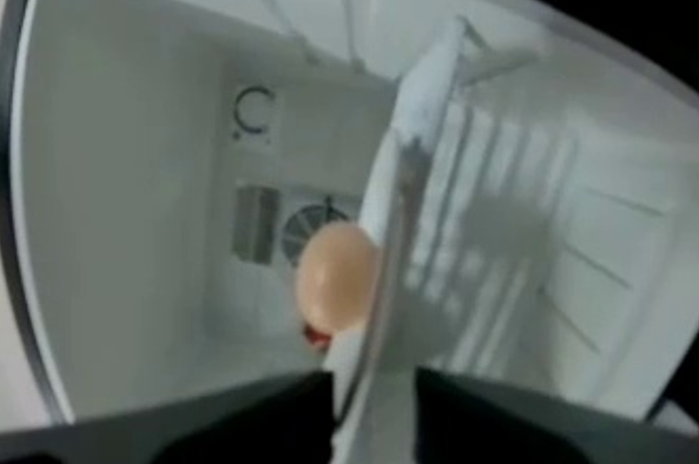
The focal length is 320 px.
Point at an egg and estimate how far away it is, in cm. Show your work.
Position in the image: (332, 279)
Endpoints: (336, 220), (336, 334)
Apparent size = 334 - 220 = 114 px
True size ≈ 5.6 cm
Depth = focal length · true size / apparent size = 320 · 5.6 / 114 = 15.7 cm
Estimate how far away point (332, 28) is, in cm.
16.1
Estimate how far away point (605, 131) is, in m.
0.234
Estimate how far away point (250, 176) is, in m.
0.314
